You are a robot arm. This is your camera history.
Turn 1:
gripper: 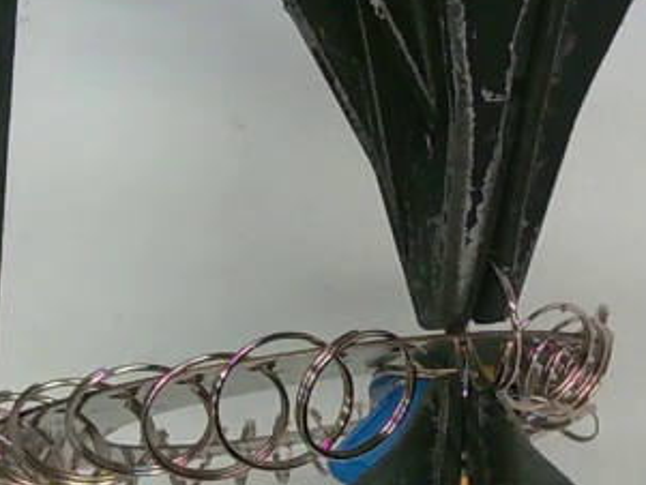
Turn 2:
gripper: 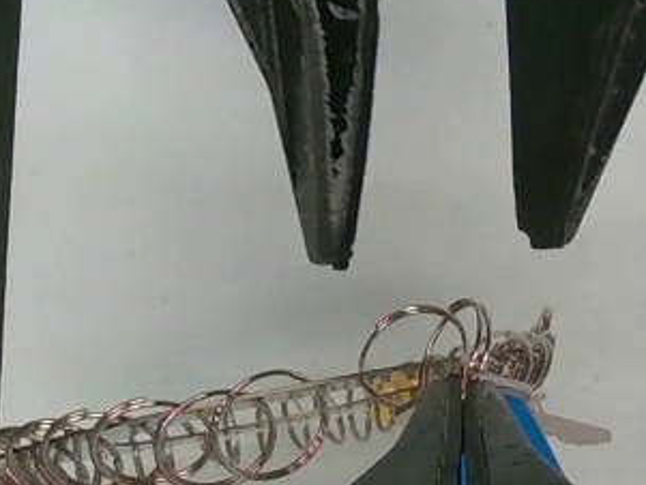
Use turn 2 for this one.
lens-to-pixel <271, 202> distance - 375 mm
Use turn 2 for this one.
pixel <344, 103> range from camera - 116 mm
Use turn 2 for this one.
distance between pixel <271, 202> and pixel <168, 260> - 50 mm
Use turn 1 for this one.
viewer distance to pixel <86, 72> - 401 mm
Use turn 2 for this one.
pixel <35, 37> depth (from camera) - 374 mm
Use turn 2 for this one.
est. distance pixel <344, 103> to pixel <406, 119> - 293 mm
